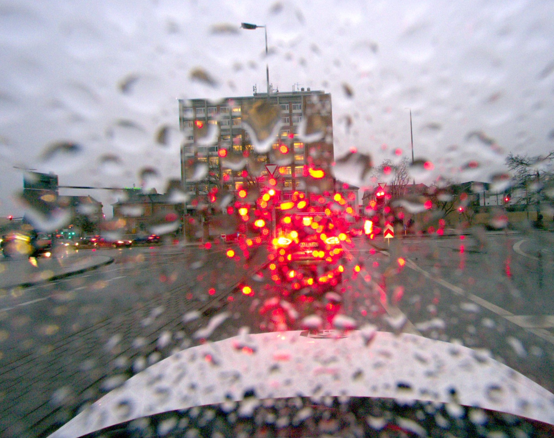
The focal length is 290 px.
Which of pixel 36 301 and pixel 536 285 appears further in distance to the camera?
pixel 36 301

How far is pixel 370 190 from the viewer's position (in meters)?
14.8

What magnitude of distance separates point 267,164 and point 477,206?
153 feet

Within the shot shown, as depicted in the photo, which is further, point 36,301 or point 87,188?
point 87,188

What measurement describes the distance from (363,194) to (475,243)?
274 inches

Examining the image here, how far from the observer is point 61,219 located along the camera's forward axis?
23817 millimetres

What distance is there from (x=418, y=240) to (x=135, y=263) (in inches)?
2302

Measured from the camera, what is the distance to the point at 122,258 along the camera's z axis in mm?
59963

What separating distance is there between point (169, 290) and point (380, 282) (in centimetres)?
1092

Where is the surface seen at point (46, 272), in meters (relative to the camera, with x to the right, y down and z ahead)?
(-8.99, 2.11, 13.09)

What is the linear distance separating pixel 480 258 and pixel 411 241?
169 inches

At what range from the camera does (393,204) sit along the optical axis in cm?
1443

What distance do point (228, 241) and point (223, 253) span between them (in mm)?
1380

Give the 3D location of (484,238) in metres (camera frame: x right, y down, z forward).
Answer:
(13.14, 1.23, 16.48)

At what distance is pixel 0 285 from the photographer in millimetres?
10122

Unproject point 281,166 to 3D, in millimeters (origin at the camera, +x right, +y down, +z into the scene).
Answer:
(353, -2770, 15725)

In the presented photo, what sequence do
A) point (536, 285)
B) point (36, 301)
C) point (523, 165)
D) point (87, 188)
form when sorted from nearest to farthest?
point (536, 285), point (36, 301), point (87, 188), point (523, 165)

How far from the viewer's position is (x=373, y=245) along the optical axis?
1474 cm

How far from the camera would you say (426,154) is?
1352 cm

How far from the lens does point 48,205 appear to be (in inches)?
927

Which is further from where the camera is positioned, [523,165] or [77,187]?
[523,165]

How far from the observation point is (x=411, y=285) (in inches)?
541

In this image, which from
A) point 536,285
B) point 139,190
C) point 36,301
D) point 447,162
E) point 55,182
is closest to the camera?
point 536,285
